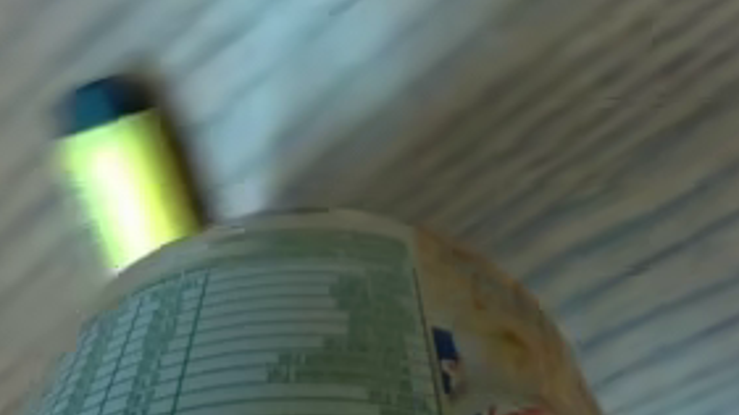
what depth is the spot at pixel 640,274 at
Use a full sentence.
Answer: The spot at pixel 640,274 appears at a camera distance of 180 millimeters.
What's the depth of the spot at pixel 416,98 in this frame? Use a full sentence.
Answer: Seen from the camera, the spot at pixel 416,98 lies at a depth of 176 millimeters.
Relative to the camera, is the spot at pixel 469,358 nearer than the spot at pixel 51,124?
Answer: yes
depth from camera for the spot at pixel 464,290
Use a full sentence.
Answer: The estimated depth of the spot at pixel 464,290 from the camera is 85 millimeters.
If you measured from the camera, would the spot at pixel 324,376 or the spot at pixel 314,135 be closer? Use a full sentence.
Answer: The spot at pixel 324,376 and the spot at pixel 314,135 differ in depth, and the closer of them is the spot at pixel 324,376.
